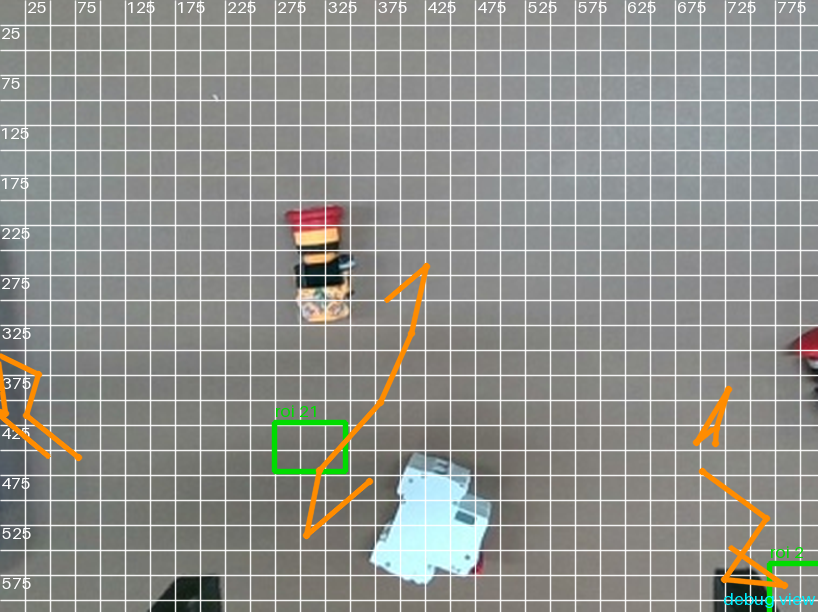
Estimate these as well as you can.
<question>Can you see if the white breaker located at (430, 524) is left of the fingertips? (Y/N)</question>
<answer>Y</answer>
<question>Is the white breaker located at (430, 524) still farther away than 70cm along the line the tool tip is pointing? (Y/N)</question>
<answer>N</answer>
